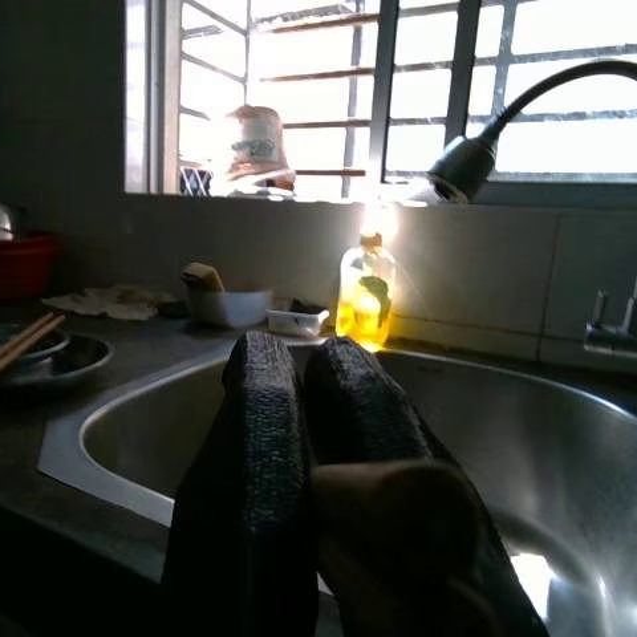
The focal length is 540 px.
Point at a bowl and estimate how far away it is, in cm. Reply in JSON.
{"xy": [215, 308], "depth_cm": 74.5}
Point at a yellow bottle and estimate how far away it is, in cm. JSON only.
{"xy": [368, 266], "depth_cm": 69.6}
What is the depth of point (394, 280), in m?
0.733
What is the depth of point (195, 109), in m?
1.042
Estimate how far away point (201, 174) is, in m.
1.084
